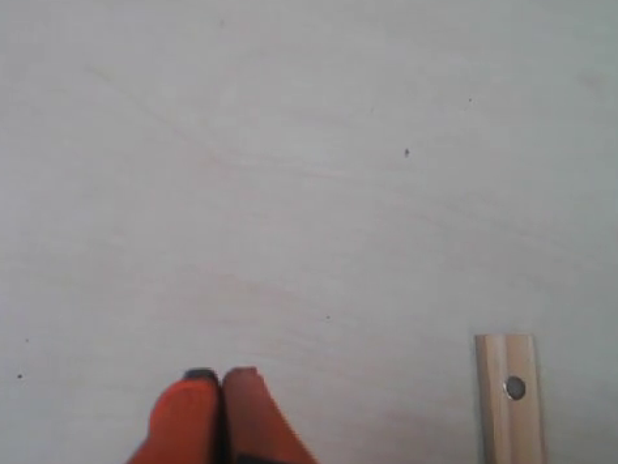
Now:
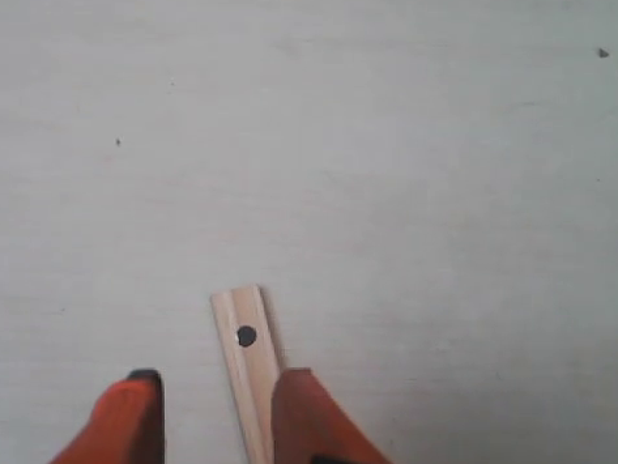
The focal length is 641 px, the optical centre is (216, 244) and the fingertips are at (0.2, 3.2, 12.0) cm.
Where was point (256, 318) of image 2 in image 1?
[528, 371]
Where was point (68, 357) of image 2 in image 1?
[328, 369]
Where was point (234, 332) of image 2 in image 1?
[503, 381]
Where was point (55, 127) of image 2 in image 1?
[344, 125]
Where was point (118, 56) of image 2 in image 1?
[415, 62]
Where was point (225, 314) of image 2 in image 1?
[495, 359]
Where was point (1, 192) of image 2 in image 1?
[283, 183]
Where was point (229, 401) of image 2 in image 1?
[479, 452]
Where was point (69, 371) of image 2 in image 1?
[327, 384]
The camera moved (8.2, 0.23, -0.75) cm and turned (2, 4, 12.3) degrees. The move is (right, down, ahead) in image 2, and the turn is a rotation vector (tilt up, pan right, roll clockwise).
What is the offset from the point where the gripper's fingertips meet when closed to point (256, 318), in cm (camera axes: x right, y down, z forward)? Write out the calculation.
Match in image 1: (528, 371)
Lens distortion: small
Corrected for the turn = (528, 371) rotated by (-2, -4, -12.3) degrees = (498, 327)
Shift in x = 498 - 256 = 242 px
Pixels from centre = 498 - 216 = 282 px
Depth = (focal length * move right - pixels from centre * move ahead) / shift = (641 * 8.2 - 282 * (-0.75)) / 242 = (5256.2 - (-211.5)) / 242 = 5467.7 / 242 = 22.6 cm
Right of the camera = (x - centre x) * depth / focal length = (256 - 216) * 22.6 / 641 = 1.4 cm
Down from the camera = (y - centre y) * depth / focal length = (318 - 244) * 22.6 / 641 = 2.6 cm
Offset = (right, down, depth) - fingertips = (1.4, 2.6, 22.6) - (0.2, 3.2, 12.0) = (1.2, -0.6, 10.6) cm
Would closing now pinch that exact spot? no
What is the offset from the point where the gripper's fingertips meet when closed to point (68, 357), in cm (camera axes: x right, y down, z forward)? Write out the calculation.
Match in image 1: (328, 369)
Lens distortion: small
Corrected for the turn = (328, 369) rotated by (-2, -4, -12.3) degrees = (310, 369)
Shift in x = 310 - 68 = 242 px
Pixels from centre = 310 - 216 = 94 px
Depth = (focal length * move right - pixels from centre * move ahead) / shift = (641 * 8.2 - 94 * (-0.75)) / 242 = (5256.2 - (-70.5)) / 242 = 5326.7 / 242 = 22.0 cm
Right of the camera = (x - centre x) * depth / focal length = (68 - 216) * 22.0 / 641 = -5.1 cm
Down from the camera = (y - centre y) * depth / focal length = (357 - 244) * 22.0 / 641 = 3.9 cm
Offset = (right, down, depth) - fingertips = (-5.1, 3.9, 22.0) - (0.2, 3.2, 12.0) = (-5.3, 0.7, 10.0) cm
Would closing now pinch that exact spot? no
